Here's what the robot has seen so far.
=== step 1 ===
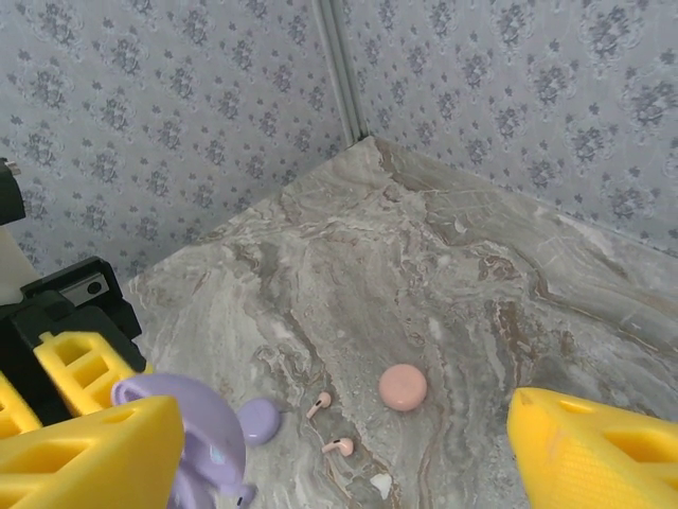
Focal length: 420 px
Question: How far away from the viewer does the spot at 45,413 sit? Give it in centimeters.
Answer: roughly 16 cm

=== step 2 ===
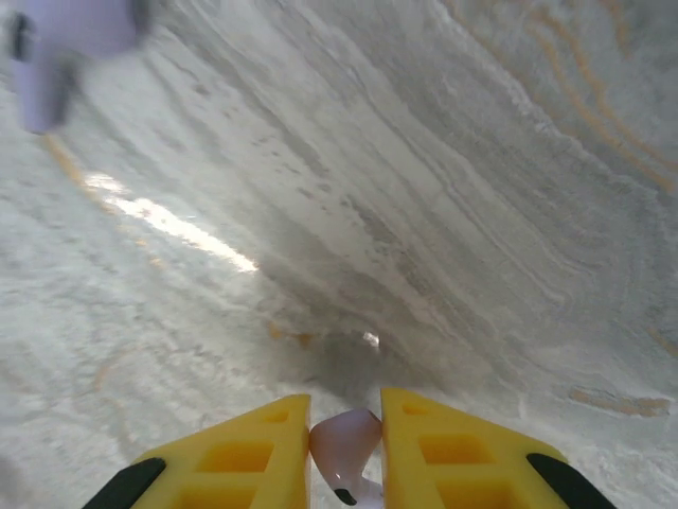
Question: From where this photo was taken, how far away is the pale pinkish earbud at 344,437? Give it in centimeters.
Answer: roughly 9 cm

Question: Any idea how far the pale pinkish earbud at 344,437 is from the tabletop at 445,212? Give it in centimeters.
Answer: roughly 5 cm

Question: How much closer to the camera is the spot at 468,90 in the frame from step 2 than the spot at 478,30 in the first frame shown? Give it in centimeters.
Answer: 47 cm

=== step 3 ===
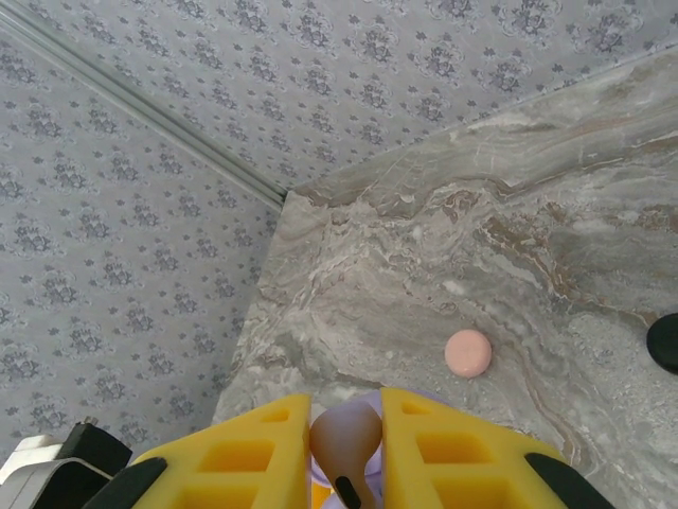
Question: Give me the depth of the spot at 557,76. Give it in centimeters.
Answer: roughly 52 cm

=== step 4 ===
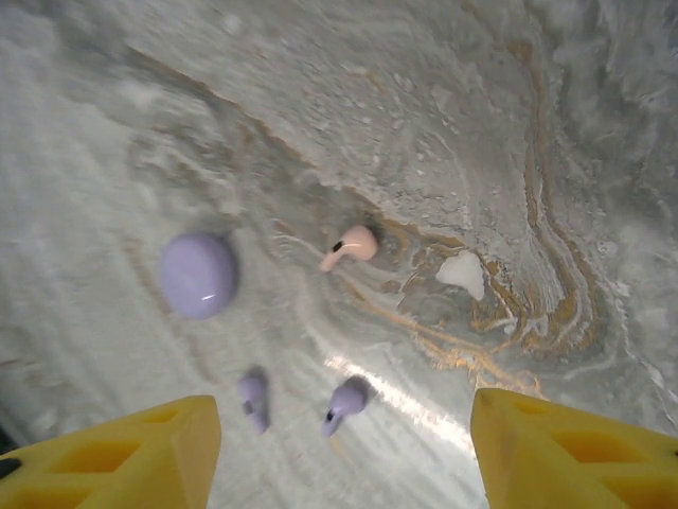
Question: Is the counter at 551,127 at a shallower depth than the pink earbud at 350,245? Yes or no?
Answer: yes

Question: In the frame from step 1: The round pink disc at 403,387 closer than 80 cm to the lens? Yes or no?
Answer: yes

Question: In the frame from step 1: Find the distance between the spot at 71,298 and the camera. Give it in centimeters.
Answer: roughly 18 cm

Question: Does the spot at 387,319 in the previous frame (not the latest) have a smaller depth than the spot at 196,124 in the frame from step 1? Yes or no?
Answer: yes

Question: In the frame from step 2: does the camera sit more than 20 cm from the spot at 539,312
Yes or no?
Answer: no

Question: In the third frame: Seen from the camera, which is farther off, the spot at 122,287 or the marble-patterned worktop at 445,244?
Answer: the spot at 122,287

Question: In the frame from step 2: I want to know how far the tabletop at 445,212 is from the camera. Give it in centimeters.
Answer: roughly 8 cm

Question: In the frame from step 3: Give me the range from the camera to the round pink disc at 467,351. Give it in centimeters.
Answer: roughly 42 cm

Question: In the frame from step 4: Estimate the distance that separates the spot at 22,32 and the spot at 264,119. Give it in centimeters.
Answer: roughly 24 cm

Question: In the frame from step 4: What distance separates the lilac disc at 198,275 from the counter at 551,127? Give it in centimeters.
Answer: roughly 18 cm

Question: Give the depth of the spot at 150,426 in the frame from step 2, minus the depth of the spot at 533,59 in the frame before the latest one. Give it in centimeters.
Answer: -40 cm

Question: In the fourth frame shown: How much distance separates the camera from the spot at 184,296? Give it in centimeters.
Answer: roughly 23 cm

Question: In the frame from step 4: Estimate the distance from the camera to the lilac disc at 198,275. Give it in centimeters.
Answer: roughly 23 cm

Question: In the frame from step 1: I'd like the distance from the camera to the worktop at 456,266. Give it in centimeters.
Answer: roughly 55 cm

